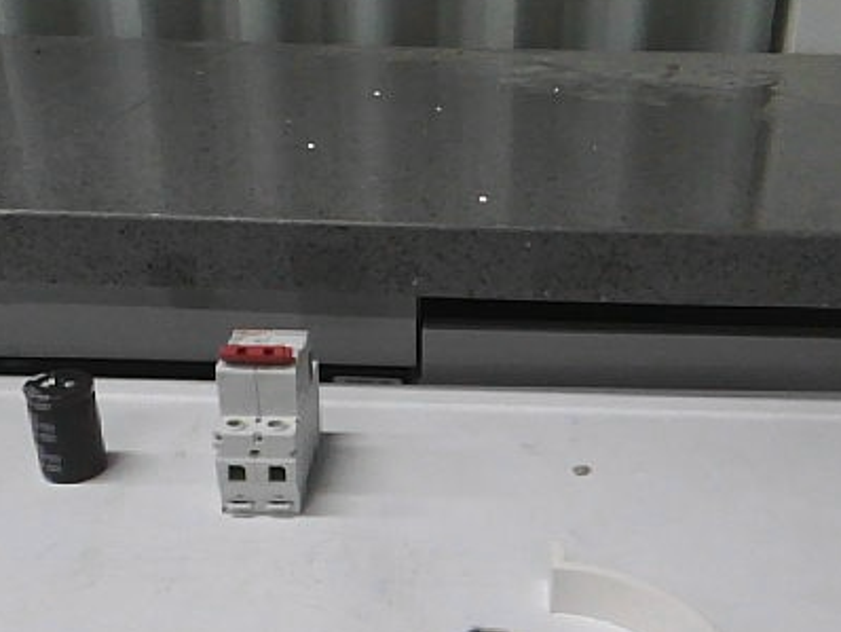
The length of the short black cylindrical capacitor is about 5 cm.
